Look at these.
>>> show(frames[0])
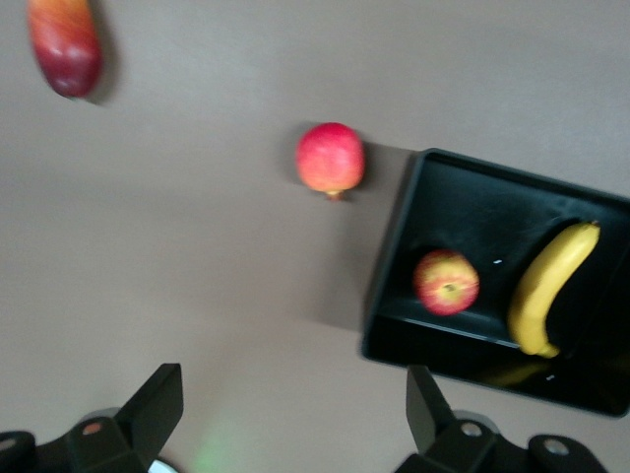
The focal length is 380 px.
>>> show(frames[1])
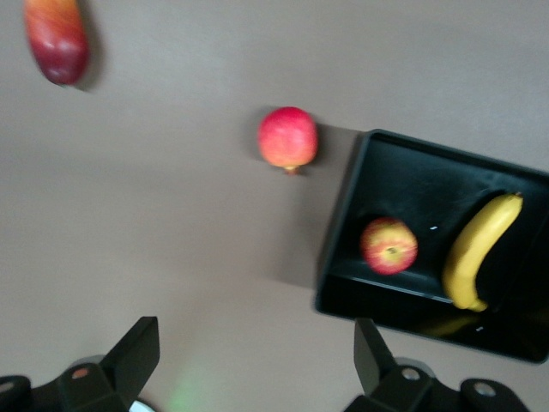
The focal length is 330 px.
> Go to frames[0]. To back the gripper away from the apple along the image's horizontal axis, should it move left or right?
Left.
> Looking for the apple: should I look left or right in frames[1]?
Right.
